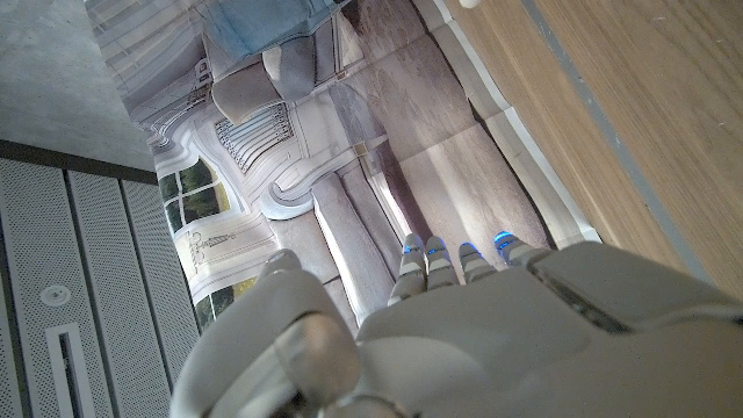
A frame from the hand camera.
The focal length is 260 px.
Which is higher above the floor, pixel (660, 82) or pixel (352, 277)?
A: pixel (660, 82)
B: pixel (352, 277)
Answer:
B
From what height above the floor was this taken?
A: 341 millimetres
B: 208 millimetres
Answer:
B
